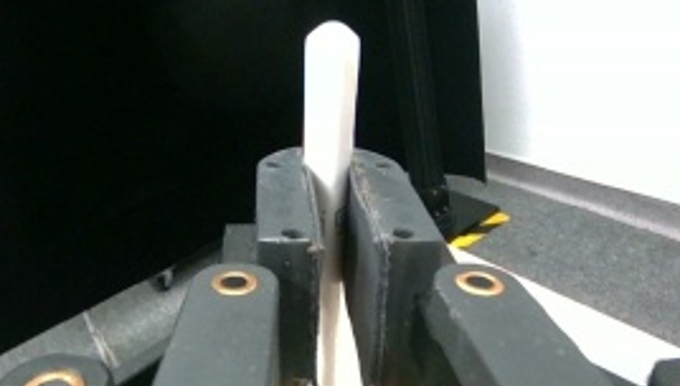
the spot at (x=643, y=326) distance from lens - 1.30 metres.
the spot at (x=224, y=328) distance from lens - 0.06 metres.
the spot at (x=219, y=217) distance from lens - 1.66 metres.
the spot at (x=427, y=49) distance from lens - 1.57 metres.
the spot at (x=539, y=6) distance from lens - 1.60 metres.
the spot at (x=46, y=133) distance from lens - 1.24 metres.
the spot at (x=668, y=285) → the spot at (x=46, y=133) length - 1.51 metres.
